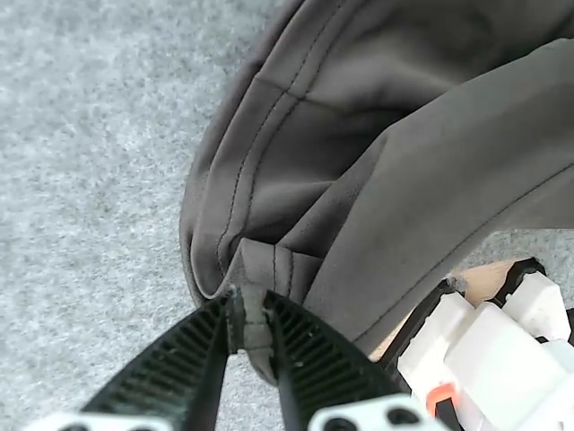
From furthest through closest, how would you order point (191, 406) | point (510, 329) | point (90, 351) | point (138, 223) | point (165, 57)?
point (510, 329) → point (90, 351) → point (138, 223) → point (165, 57) → point (191, 406)

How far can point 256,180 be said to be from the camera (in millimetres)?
150

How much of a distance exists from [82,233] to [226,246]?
0.054m

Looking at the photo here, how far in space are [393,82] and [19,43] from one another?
123 mm

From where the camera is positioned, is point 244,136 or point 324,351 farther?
point 244,136

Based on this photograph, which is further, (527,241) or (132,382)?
(527,241)

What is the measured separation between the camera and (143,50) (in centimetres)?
13.0

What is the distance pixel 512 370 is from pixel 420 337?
46 millimetres

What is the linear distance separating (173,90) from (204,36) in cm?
2.0

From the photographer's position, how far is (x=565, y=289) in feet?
0.825

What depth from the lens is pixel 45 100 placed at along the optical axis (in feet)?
0.428

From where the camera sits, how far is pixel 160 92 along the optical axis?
0.450 feet

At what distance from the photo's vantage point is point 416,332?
23.0 cm

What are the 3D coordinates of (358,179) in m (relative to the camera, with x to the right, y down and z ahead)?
(0.029, -0.012, 0.149)

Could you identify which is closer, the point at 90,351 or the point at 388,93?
the point at 388,93

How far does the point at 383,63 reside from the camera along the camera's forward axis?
14.9 cm

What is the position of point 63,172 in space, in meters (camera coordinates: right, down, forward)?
(-0.075, -0.014, 0.143)

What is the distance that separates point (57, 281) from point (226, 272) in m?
0.068

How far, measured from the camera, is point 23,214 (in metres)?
0.147

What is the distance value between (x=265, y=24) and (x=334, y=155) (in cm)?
5.1

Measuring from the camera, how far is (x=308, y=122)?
5.78 inches

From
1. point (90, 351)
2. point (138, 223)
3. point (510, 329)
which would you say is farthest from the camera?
point (510, 329)

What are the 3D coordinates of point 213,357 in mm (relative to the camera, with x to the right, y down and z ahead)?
(-15, 34, 97)
